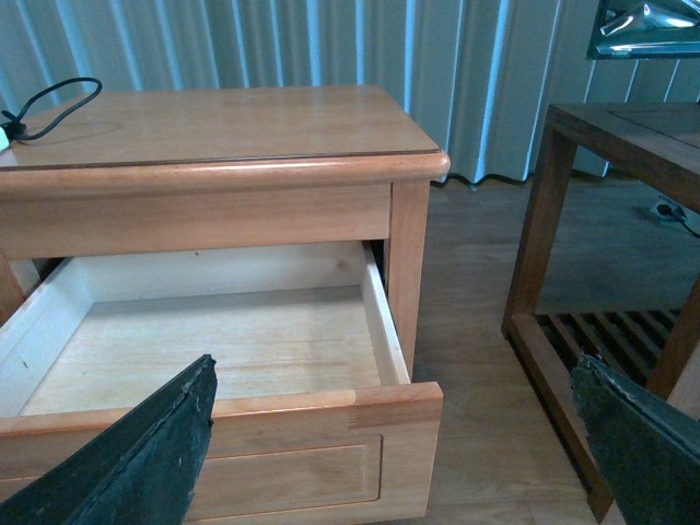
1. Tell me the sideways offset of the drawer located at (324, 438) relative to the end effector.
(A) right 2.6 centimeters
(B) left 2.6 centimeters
(B) left 2.6 centimeters
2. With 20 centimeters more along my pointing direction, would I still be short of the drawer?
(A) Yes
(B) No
(B) No
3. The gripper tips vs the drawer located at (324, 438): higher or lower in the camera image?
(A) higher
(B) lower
(A) higher
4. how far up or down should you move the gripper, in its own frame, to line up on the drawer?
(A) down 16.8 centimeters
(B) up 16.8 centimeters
(A) down 16.8 centimeters
